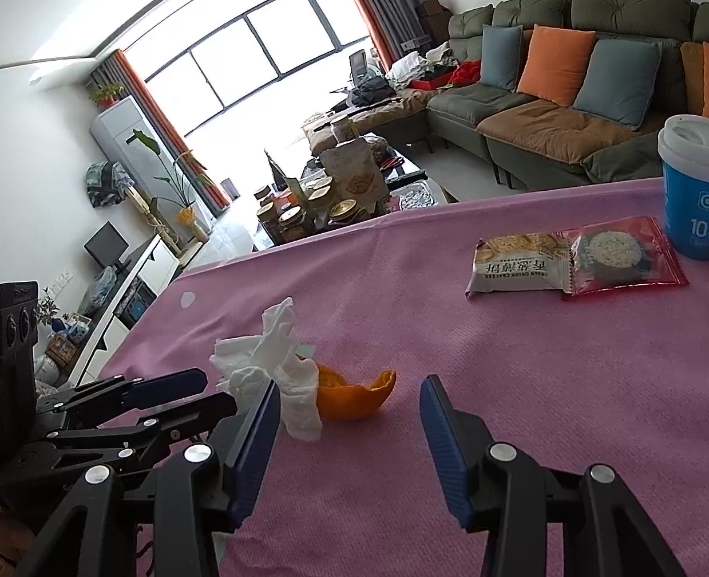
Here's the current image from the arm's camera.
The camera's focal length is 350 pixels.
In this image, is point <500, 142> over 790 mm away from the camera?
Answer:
Yes
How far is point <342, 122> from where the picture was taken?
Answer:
Around 1599 mm.
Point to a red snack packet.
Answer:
<620, 256>
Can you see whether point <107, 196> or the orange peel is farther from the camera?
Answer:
Point <107, 196>.
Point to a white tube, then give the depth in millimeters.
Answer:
I can't spot any white tube.
